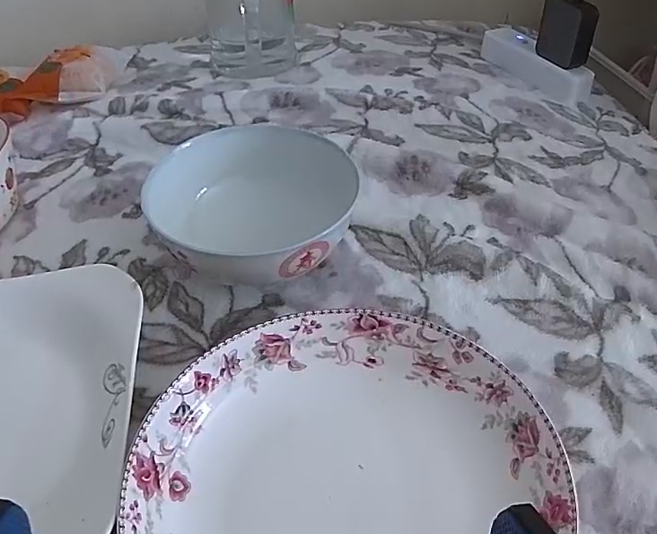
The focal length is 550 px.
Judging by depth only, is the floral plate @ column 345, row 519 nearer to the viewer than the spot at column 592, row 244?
Yes
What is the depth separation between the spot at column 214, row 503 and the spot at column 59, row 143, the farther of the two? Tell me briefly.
Something like 19.2 cm.
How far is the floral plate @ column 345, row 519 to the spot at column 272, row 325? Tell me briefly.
roughly 9.1 cm
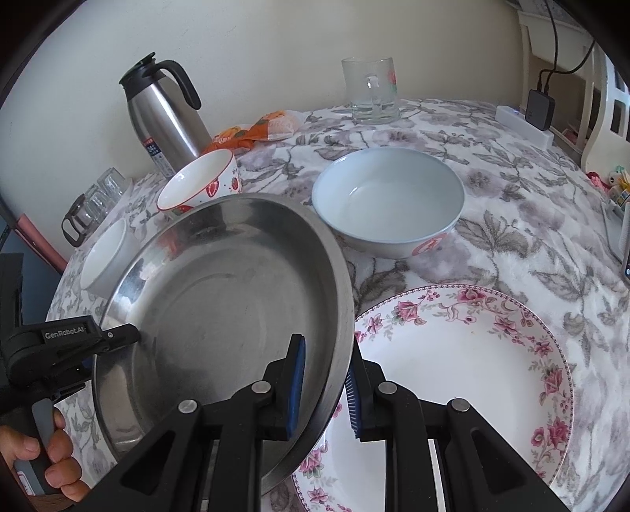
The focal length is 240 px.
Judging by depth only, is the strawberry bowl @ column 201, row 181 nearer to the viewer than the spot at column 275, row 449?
No
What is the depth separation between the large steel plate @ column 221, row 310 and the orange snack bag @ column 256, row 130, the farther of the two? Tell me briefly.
Something like 16.5 cm.
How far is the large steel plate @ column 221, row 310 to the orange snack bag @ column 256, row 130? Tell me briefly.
roughly 31.6 cm
